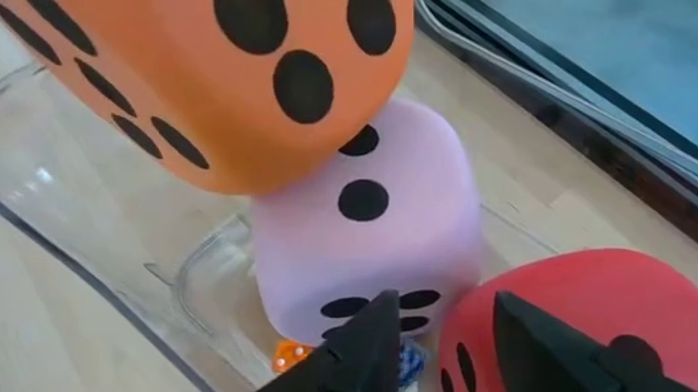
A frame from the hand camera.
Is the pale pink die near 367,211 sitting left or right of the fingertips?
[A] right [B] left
B

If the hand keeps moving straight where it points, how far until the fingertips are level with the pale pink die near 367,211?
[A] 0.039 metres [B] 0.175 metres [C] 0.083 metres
A

